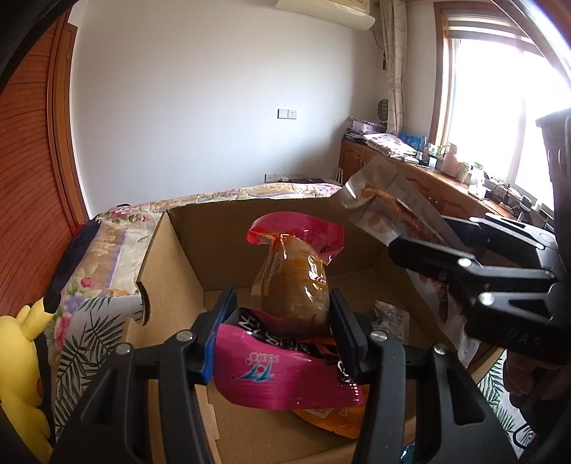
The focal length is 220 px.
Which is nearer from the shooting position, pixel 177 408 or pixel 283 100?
pixel 177 408

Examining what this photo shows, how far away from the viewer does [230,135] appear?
1.645 meters

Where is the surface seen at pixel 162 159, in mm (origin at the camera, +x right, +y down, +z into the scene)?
(-1004, -647, 1540)

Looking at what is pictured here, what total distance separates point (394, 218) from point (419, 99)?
2.001 m

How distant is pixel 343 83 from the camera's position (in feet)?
5.377

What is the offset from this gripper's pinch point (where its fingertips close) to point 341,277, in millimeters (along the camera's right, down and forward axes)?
(86, 25, 184)

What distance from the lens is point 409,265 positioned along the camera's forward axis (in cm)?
10.9

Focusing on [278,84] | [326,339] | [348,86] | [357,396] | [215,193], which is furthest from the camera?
[348,86]

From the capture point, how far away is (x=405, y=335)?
0.220 m

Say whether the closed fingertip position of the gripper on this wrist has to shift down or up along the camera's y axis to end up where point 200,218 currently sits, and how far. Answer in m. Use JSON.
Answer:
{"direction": "up", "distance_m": 0.054}

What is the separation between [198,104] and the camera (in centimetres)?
140.4

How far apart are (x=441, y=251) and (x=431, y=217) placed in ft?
0.167

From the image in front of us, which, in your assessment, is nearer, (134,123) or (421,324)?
(421,324)

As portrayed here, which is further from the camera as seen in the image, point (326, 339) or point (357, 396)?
point (326, 339)

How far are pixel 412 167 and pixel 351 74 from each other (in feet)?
3.757

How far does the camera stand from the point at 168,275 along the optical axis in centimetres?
17.2

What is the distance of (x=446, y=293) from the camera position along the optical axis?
0.347 ft

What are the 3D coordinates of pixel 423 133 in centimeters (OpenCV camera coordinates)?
(118.7, -88.0, 144.0)

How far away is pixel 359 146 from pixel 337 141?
0.971 ft

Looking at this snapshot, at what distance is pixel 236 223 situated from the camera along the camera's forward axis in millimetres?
231

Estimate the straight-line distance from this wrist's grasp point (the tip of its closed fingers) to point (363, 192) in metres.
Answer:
0.090

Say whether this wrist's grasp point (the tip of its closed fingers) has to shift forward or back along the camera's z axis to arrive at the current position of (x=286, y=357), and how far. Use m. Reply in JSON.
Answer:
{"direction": "back", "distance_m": 0.050}

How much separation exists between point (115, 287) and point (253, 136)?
1.598 meters

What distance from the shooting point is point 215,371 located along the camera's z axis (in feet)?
0.242

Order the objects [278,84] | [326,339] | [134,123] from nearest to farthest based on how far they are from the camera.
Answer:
[326,339]
[134,123]
[278,84]

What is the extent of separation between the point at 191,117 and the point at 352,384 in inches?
73.41

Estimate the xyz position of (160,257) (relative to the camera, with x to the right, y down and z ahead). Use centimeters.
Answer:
(-10.4, 1.7, 16.3)
